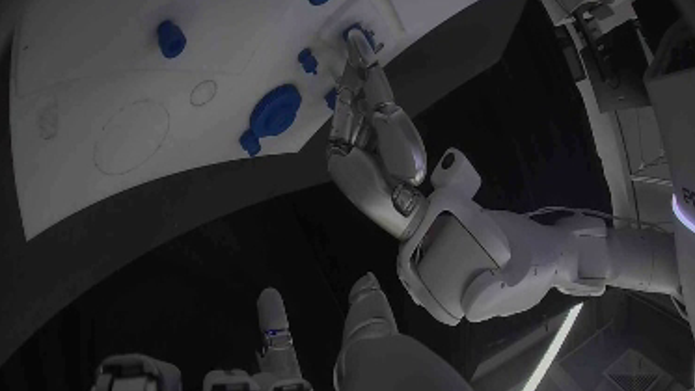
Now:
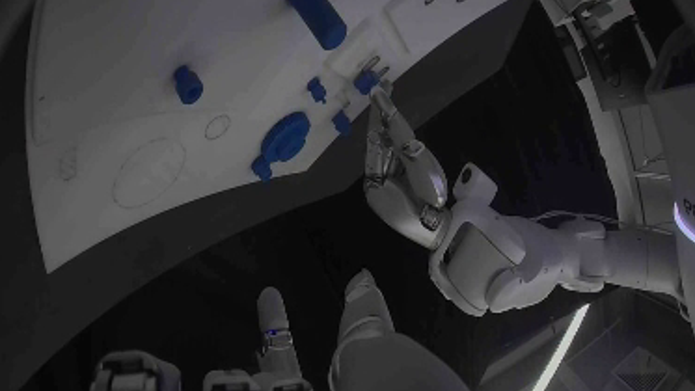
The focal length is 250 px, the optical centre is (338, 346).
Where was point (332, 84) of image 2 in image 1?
[324, 57]
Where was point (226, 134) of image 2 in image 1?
[213, 102]
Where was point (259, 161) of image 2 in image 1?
[248, 134]
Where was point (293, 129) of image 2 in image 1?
[283, 102]
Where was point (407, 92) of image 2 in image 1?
[401, 73]
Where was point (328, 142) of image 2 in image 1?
[321, 122]
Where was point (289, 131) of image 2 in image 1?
[279, 104]
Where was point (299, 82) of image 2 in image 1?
[288, 51]
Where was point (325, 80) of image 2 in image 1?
[316, 52]
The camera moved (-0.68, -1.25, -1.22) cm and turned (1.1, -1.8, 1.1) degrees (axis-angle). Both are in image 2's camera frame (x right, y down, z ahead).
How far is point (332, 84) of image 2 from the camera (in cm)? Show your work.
In image 1: (324, 57)
Lens distortion: too large to triangulate
Depth ~ 21.0 cm
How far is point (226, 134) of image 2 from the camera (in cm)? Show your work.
In image 1: (213, 102)
Lens distortion: too large to triangulate
Depth ~ 17.7 cm
